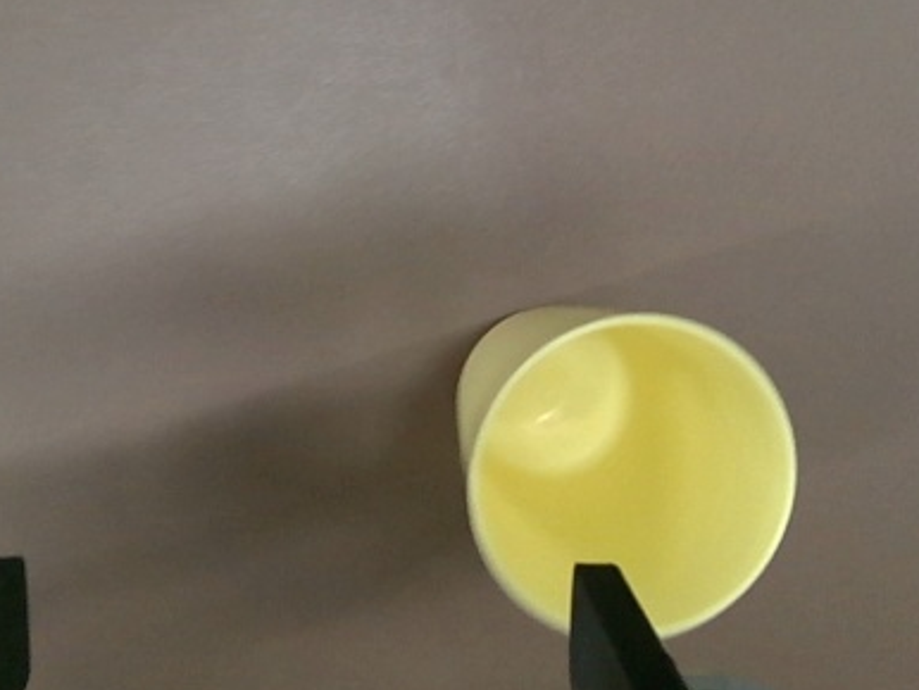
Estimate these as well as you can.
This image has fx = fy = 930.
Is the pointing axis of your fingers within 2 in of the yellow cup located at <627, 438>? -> no
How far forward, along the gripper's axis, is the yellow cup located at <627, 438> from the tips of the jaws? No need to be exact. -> roughly 5 in
